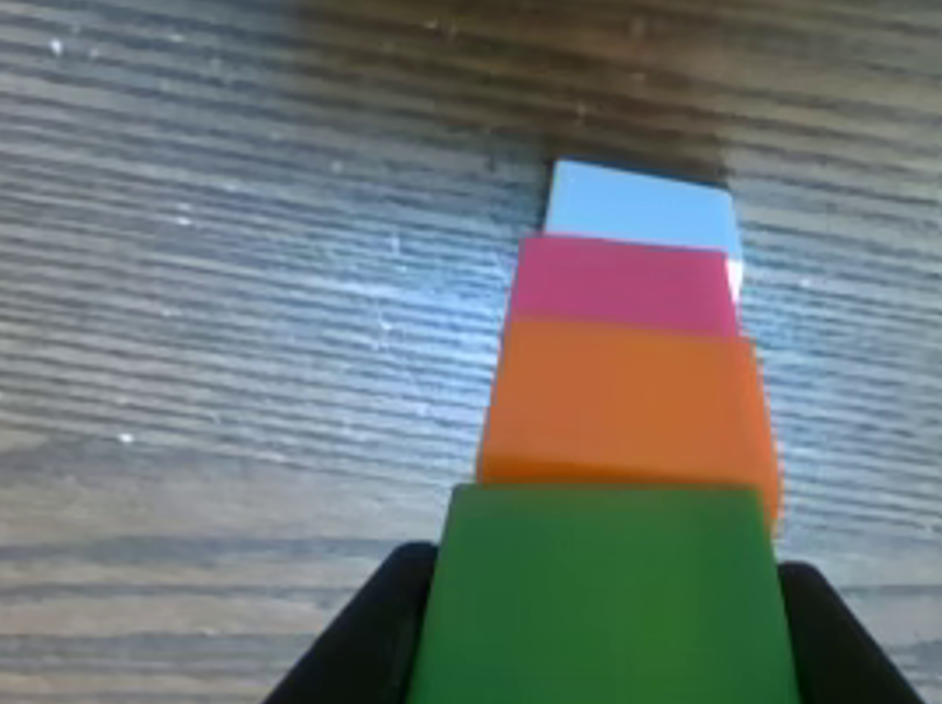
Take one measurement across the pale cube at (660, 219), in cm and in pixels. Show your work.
Real size: about 2.7 cm
Edge pixels: (552, 183), (742, 246)
Apparent size = sqrt((742 - 552)^2 + (246 - 183)^2) = 200 px
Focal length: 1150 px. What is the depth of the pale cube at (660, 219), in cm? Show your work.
Depth = focal length * real size / apparent size = 1150 * 2.7 / 200 = 15.5 cm
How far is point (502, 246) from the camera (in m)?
0.17
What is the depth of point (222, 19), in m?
0.16
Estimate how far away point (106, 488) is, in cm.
19.0
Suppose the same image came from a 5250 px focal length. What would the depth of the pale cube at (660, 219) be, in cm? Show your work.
Depth = focal length * real size / apparent size = 5250 * 2.7 / 200 = 70.9 cm
